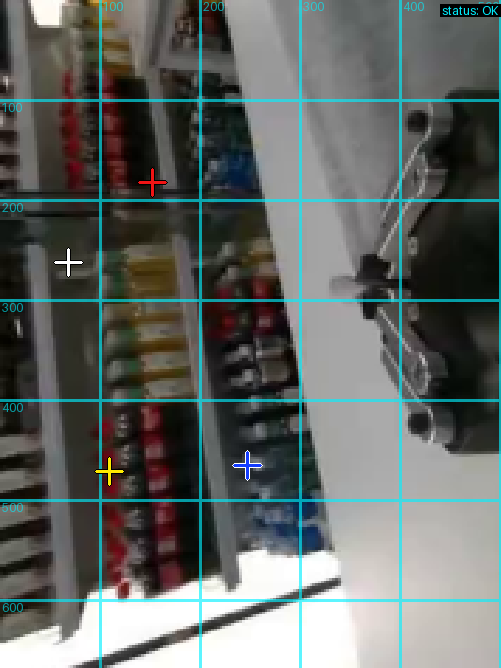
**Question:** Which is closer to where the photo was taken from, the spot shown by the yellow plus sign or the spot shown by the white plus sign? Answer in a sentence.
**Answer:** Of the spot shown by the yellow plus sign and the spot shown by the white plus sign, the shallower in depth is the spot shown by the yellow plus sign.

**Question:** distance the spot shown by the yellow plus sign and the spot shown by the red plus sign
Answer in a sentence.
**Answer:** The segment joining the spot shown by the yellow plus sign and the spot shown by the red plus sign has a length of 31.0 in.

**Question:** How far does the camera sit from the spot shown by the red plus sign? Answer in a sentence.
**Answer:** In camera coordinates, the spot shown by the red plus sign has a depth of 50.0 in.

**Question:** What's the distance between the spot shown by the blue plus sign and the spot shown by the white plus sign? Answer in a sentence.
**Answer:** The real-world distance between the spot shown by the blue plus sign and the spot shown by the white plus sign is approximately 34.4 in.

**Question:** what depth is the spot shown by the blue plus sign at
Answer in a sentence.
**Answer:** The camera depth at the spot shown by the blue plus sign is 49.0 in.

